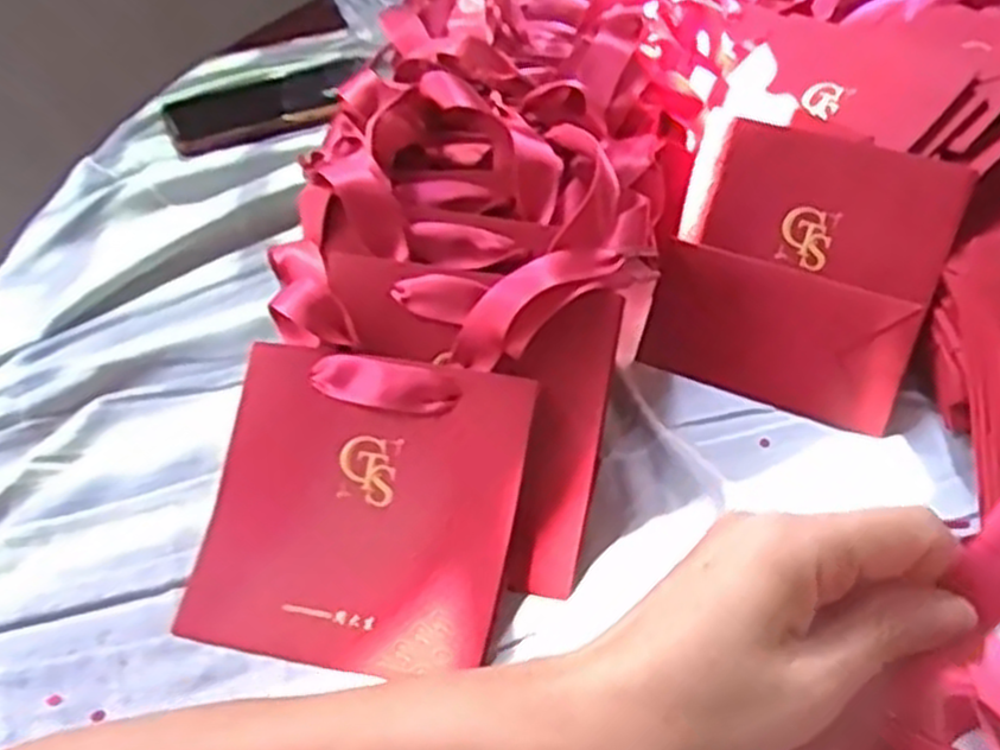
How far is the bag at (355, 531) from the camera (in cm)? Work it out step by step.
Edges: (454, 370), (394, 678)
Actual size ≈ 13.9 cm
Apparent size = √((454 - 394)² + (678 - 370)²) = 314 px
Focal length ≈ 910 px
Depth = focal length · actual size / apparent size = 910 · 13.9 / 314 = 40.3 cm
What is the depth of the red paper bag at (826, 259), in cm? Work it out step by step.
Edges: (843, 138), (755, 401)
Actual size ≈ 14.7 cm
Apparent size = √((843 - 755)² + (401 - 138)²) = 277 px
Depth = focal length · actual size / apparent size = 910 · 14.7 / 277 = 48.3 cm
